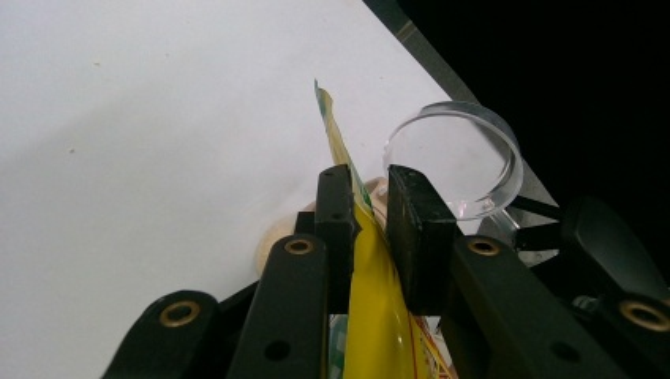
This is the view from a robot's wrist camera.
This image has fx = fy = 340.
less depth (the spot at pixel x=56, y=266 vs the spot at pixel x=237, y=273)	spot at pixel x=56, y=266
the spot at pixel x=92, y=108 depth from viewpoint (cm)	25
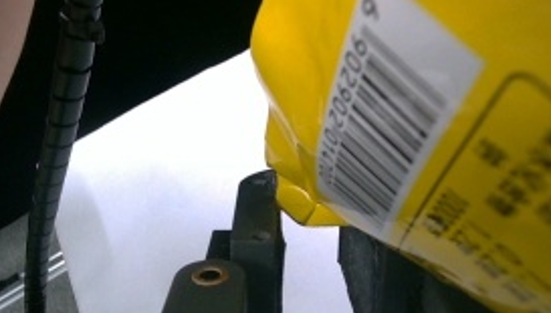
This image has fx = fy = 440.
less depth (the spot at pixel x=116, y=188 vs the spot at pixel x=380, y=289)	spot at pixel x=380, y=289
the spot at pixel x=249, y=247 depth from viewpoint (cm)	8
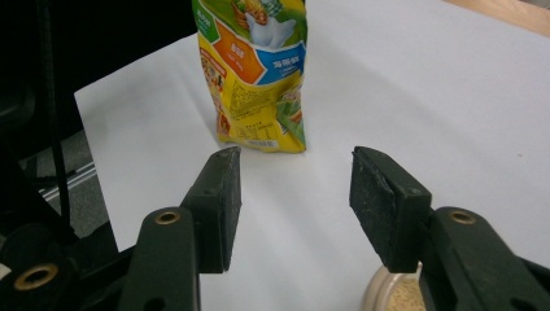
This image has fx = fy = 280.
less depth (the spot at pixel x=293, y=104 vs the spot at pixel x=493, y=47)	spot at pixel x=293, y=104
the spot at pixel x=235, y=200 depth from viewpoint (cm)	10
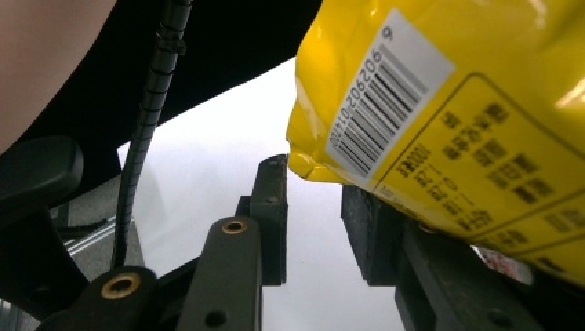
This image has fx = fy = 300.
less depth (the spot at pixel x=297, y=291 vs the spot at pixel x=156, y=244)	spot at pixel x=297, y=291
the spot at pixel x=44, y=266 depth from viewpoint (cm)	31
